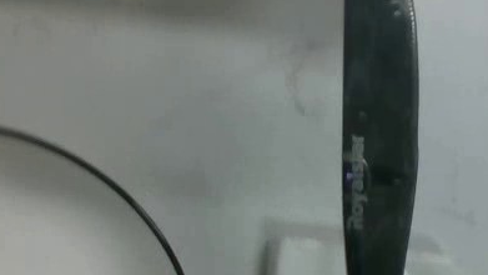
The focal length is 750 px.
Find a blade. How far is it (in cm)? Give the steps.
Position in the image: (378, 115)
Edge pixels: (343, 130), (416, 130)
Size in pixels = 416 − 343 = 73 px
True size ≈ 1.6 cm
Distance = focal length × true size / size in pixels = 750 × 1.6 / 73 = 16.4 cm
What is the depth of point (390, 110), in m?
0.17
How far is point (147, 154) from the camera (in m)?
0.30
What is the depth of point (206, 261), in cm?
30.2
